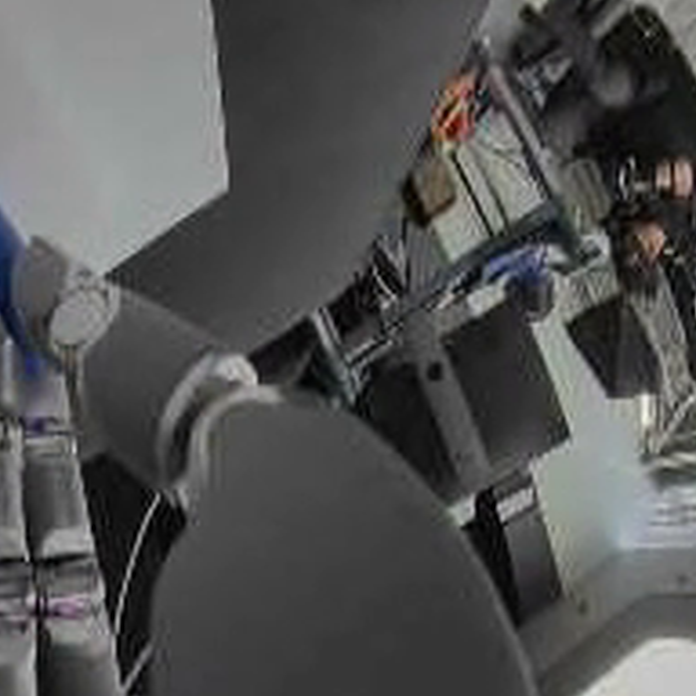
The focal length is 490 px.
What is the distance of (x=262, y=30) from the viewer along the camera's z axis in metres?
0.158

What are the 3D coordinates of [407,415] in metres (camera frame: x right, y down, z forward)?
(0.149, 0.127, 1.244)

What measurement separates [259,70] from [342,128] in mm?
89

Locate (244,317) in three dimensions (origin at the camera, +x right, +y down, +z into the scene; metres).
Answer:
(-0.093, -0.024, 0.452)

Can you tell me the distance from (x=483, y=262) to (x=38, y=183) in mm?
1066

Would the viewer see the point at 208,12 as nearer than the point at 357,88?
Yes

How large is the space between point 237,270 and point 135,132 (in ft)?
0.627

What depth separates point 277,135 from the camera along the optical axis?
0.225m

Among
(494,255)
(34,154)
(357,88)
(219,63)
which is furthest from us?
(494,255)

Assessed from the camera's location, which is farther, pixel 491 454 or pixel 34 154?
pixel 491 454

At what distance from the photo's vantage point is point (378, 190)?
1.260 feet

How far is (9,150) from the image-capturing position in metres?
0.108

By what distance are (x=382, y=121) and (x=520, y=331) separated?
0.976 metres

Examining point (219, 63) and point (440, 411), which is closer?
point (219, 63)

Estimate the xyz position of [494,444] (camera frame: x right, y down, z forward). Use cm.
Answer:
(34.7, 16.2, 116.1)

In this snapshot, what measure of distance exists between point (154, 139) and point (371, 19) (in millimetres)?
98

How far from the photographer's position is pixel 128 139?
5.78 inches

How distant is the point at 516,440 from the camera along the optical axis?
3.802 feet

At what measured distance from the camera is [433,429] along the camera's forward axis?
1.221 metres

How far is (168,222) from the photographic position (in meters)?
0.214

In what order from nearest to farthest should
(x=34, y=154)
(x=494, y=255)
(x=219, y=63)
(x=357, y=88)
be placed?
1. (x=34, y=154)
2. (x=219, y=63)
3. (x=357, y=88)
4. (x=494, y=255)

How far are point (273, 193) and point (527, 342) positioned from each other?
1006mm

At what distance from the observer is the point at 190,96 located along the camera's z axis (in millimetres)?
153
